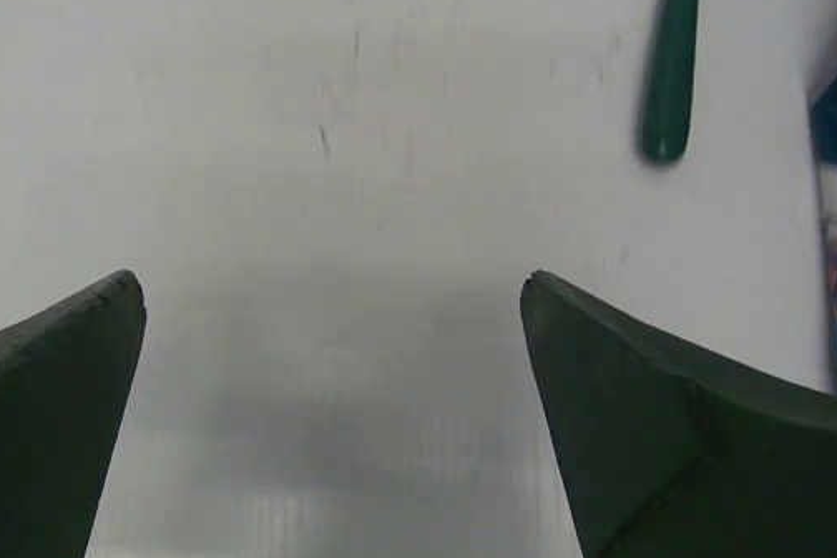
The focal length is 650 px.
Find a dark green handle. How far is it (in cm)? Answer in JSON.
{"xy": [671, 75], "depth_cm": 20.9}
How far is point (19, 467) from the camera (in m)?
0.091
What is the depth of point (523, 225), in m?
0.203
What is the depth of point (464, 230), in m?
0.204
